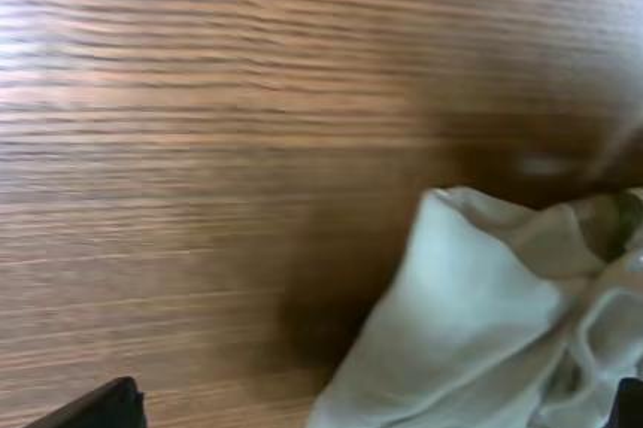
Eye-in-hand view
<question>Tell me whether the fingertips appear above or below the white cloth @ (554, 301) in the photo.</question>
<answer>below</answer>
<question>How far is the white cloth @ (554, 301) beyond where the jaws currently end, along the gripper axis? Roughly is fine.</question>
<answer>~0.04 m</answer>
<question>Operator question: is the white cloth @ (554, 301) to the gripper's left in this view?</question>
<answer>no</answer>
